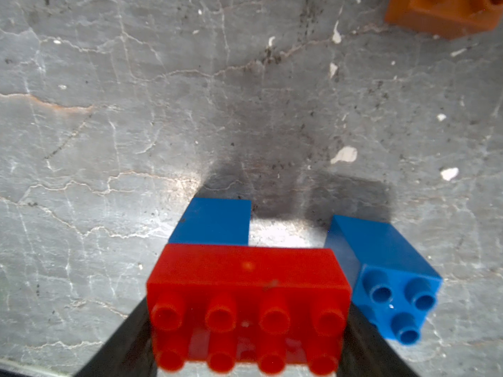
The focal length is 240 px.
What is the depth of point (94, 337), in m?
0.161
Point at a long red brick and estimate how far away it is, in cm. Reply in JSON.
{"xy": [249, 302], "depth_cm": 7.6}
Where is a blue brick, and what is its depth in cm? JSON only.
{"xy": [216, 223], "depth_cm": 10.8}
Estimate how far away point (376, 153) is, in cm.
11.7
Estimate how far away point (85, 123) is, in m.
0.121
